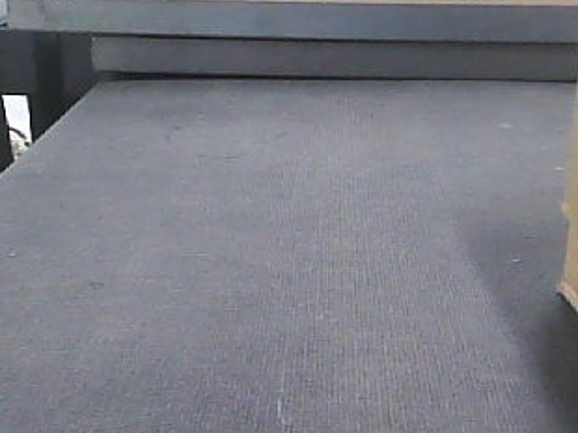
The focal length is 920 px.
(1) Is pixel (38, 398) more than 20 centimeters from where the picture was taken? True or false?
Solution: True
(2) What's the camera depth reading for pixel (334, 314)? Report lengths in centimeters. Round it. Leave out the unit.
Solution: 50
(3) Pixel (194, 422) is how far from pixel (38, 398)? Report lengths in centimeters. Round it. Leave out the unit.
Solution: 8
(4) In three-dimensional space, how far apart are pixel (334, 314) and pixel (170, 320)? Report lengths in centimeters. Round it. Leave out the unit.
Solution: 9
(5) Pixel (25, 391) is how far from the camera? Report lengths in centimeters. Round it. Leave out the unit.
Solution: 42
